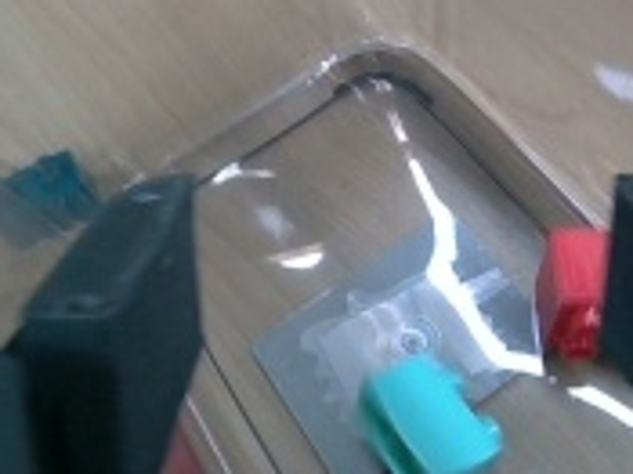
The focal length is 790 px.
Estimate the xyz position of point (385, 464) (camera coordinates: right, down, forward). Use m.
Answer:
(0.018, 0.058, 0.205)

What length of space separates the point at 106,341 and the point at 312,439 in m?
0.15

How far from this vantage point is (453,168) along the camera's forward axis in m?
0.24

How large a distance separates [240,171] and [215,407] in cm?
7.4

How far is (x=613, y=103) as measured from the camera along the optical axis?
20.1 centimetres

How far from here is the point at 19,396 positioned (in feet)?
0.22

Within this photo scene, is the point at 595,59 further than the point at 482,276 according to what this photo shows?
No

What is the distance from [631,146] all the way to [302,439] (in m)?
0.12

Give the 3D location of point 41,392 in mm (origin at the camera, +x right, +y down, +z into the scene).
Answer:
(-25, 14, 73)

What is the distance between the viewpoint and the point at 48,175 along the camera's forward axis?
23.7cm

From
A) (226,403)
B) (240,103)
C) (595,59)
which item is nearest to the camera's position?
(595,59)

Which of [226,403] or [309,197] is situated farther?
[309,197]

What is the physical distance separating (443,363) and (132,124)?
122 millimetres

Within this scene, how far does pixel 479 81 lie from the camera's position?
247 millimetres

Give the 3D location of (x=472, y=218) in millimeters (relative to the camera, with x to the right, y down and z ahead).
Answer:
(46, -6, 230)

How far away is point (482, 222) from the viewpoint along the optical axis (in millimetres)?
229

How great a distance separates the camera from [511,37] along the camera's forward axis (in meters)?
0.22

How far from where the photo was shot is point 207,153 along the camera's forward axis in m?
0.26

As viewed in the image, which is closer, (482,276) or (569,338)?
(569,338)

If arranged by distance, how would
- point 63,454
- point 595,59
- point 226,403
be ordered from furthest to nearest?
point 226,403
point 595,59
point 63,454

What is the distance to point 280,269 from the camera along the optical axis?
234 millimetres

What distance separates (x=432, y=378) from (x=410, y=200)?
5.7cm
